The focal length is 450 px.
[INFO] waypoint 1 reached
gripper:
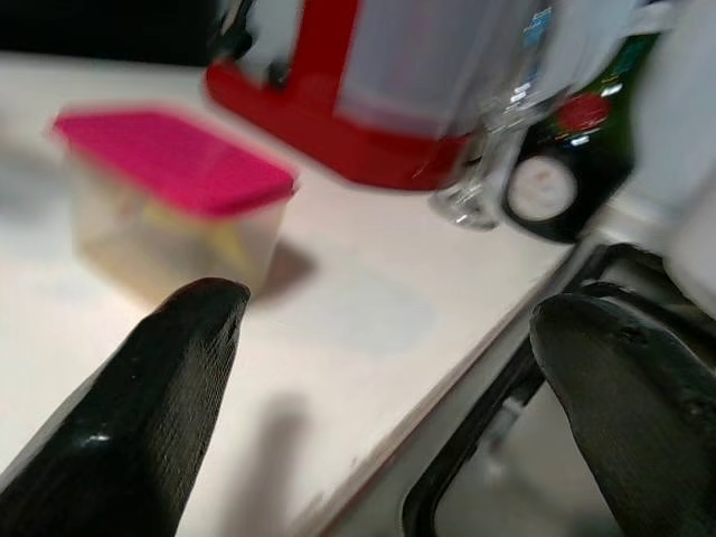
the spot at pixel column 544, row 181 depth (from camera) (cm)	40.1
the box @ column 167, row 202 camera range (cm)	17.0
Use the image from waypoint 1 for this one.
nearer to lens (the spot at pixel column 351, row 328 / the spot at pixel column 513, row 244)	spot at pixel column 351, row 328
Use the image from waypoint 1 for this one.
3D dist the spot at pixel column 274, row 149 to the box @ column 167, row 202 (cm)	27.1
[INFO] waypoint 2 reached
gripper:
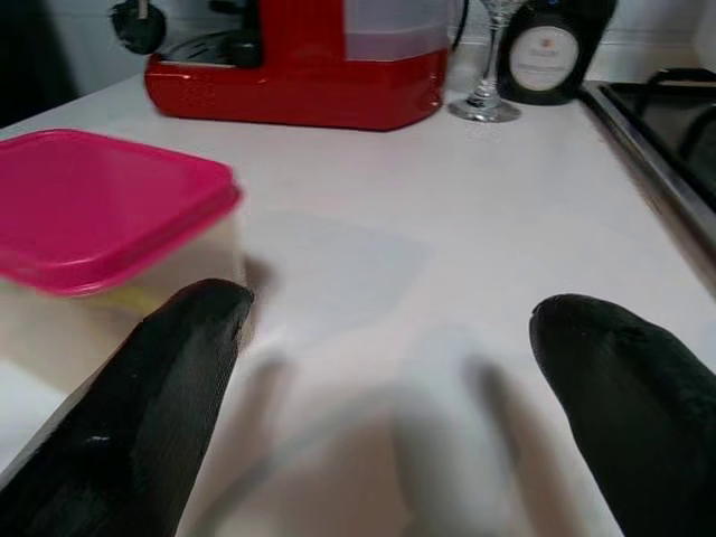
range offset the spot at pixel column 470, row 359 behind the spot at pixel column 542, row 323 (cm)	7.4
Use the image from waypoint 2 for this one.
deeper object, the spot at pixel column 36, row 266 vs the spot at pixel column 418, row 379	spot at pixel column 418, row 379
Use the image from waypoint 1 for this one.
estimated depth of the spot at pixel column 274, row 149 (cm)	42.8
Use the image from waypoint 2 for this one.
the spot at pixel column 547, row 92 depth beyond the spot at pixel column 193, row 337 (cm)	35.2
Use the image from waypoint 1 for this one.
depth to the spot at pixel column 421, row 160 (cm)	40.8
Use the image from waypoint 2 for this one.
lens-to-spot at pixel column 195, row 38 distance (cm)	46.6
